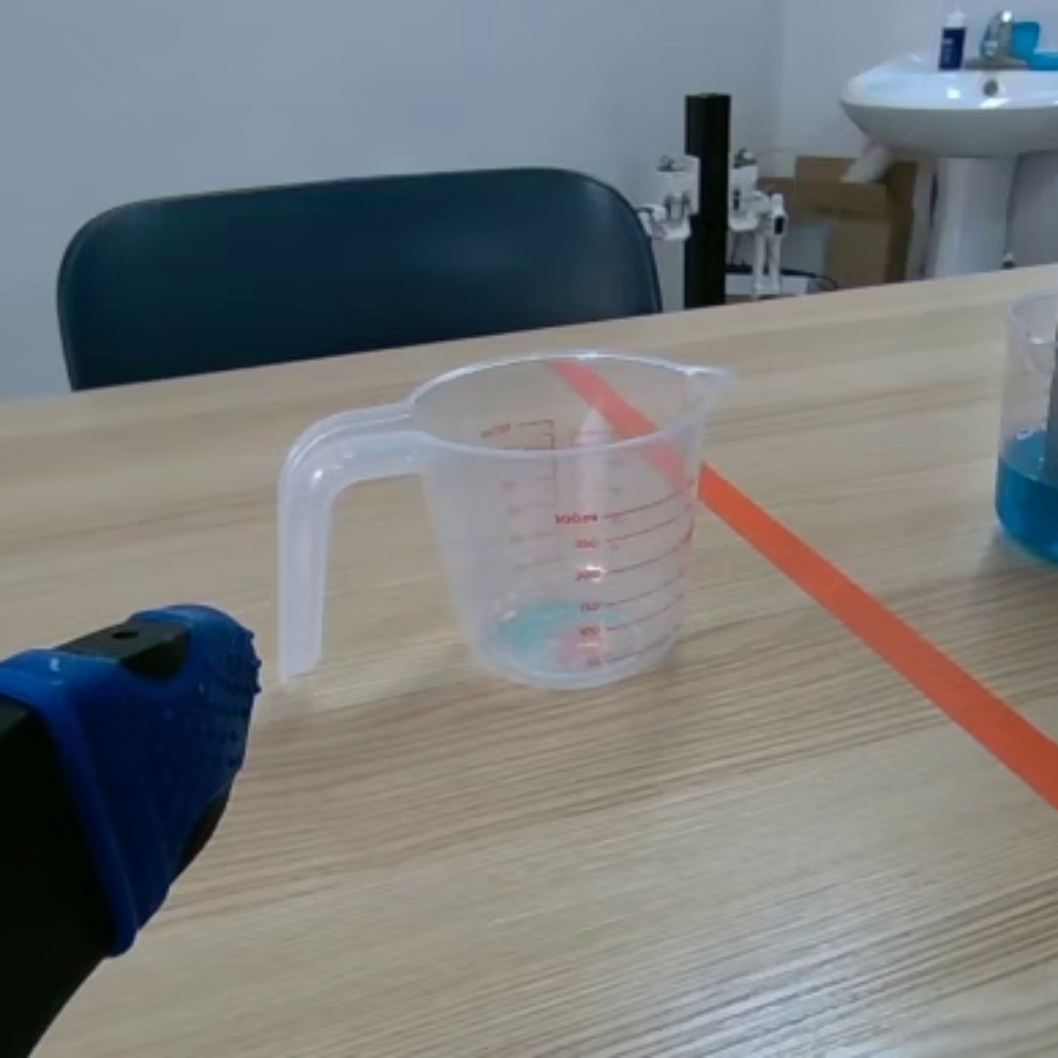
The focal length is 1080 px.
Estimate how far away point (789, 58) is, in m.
2.566
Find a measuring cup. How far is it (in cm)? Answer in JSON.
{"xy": [533, 511], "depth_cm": 29.9}
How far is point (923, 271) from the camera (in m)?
2.543
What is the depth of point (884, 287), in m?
0.771
